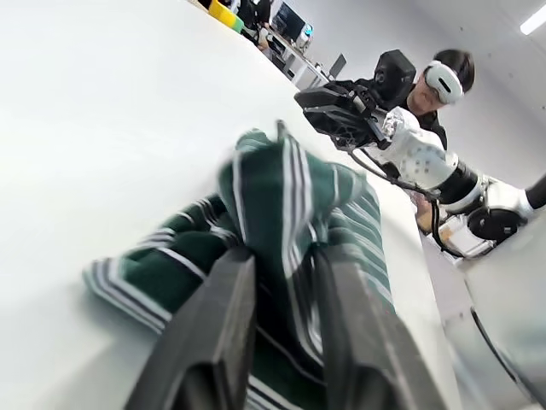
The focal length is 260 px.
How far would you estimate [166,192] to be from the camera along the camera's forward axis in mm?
154

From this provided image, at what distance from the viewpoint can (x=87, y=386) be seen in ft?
0.258

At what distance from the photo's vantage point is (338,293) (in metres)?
0.063

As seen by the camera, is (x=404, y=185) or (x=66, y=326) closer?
(x=66, y=326)

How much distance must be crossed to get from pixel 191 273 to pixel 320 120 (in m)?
0.291

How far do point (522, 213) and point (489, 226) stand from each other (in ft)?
0.139

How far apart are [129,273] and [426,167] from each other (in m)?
0.393

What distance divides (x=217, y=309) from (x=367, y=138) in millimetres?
329

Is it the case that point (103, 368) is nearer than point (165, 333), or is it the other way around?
point (165, 333)

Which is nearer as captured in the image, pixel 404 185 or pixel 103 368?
pixel 103 368

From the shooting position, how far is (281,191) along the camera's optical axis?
76 mm

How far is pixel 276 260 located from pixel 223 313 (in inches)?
0.97

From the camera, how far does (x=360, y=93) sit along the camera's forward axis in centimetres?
30.7

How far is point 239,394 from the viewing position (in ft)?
0.205

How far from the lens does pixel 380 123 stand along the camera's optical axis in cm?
32.5

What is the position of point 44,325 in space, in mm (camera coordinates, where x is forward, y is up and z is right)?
(83, -33, -76)

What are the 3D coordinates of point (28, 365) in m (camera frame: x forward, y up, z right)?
(0.074, -0.042, -0.073)

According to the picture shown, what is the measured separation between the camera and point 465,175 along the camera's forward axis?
1.210 feet

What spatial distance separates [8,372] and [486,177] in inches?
20.13

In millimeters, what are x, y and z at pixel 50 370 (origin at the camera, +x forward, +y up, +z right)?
(77, -44, -69)

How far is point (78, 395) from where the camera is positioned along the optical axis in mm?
77

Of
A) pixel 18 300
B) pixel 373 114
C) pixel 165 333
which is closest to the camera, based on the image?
pixel 165 333

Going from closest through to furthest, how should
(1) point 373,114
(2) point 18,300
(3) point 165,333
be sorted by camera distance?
(3) point 165,333 → (2) point 18,300 → (1) point 373,114
